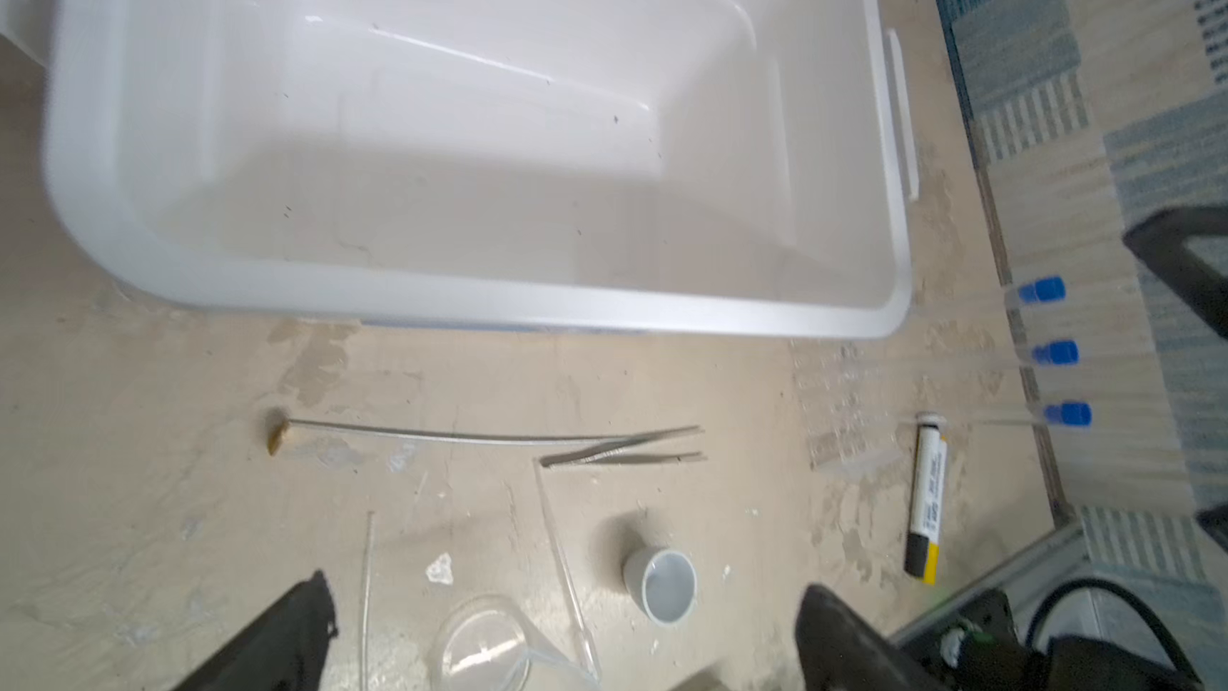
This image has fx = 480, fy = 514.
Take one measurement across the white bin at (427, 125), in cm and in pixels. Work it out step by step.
Physical size ≈ 34.8 cm
Edges: (45, 130), (910, 130)
Size in the image = 910 - 45 = 865 px
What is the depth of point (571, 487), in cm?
33.7
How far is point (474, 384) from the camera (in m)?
0.319
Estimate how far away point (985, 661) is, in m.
0.423
